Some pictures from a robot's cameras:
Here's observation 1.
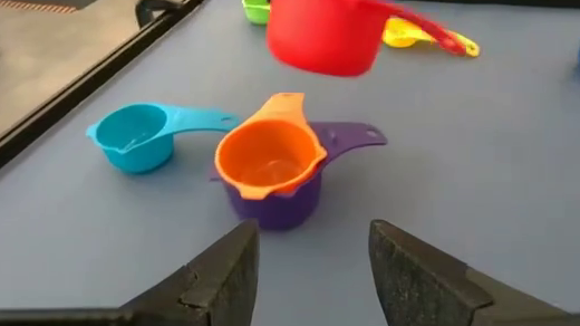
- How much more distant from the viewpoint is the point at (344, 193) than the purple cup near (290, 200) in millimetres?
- 44 mm
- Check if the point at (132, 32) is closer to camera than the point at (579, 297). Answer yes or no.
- no
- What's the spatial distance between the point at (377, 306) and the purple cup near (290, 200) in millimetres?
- 93 mm
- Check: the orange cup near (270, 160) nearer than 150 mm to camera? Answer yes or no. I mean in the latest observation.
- no
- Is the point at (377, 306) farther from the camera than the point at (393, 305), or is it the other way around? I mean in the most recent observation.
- the point at (377, 306)
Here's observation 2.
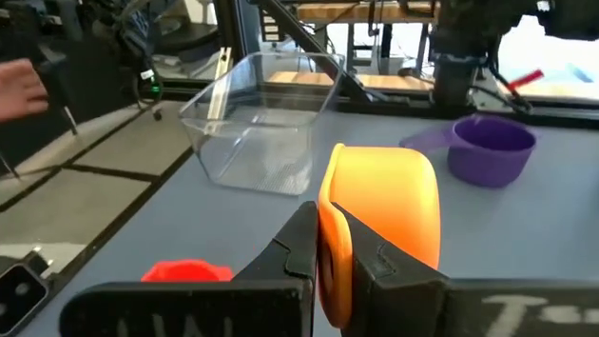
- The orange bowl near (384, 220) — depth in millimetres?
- 122 mm
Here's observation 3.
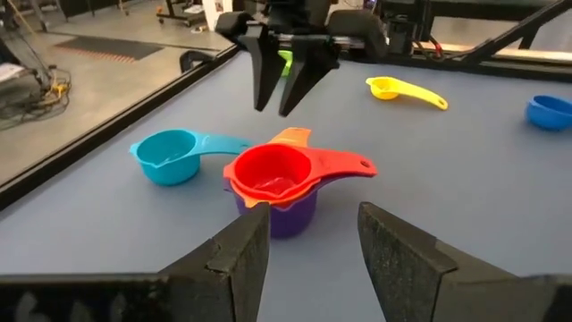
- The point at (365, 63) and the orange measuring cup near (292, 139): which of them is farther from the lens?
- the point at (365, 63)
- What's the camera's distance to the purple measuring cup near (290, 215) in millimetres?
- 256 mm
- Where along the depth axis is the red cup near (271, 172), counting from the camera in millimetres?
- 298 mm
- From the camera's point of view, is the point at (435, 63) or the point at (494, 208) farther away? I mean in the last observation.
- the point at (435, 63)
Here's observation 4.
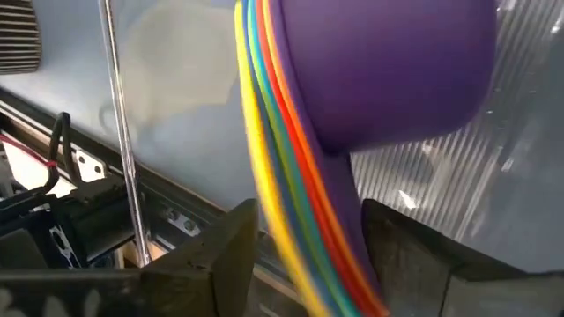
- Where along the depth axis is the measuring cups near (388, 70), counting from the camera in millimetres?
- 82 mm
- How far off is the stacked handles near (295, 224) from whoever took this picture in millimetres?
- 91 mm
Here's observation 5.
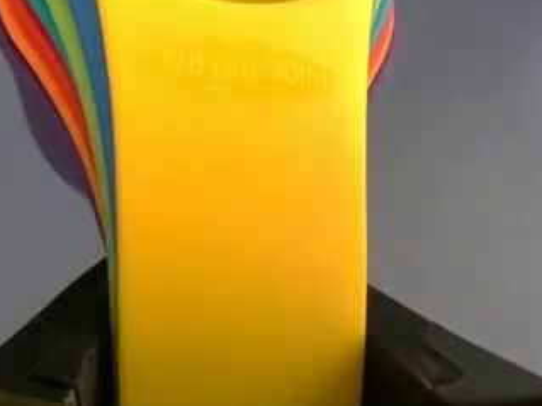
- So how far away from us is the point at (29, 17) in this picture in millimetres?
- 82 mm
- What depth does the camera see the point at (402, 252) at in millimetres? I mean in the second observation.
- 71 mm
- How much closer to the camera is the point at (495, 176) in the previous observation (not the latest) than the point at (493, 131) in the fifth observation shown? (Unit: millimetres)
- 116 mm
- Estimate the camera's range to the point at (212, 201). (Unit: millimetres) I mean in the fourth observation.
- 268 mm
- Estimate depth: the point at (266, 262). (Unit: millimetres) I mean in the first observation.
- 266 mm
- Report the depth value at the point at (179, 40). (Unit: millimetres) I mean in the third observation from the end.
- 3839 mm
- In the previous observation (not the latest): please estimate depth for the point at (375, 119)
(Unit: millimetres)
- 90 mm
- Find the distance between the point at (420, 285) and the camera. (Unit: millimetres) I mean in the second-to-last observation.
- 68 mm
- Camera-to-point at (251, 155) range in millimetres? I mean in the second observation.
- 329 mm
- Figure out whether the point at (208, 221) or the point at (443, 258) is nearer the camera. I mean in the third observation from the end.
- the point at (443, 258)
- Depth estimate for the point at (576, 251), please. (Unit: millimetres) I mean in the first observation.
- 257 mm
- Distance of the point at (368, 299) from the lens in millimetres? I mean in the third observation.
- 227 mm
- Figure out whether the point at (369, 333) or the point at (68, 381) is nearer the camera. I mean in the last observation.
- the point at (68, 381)
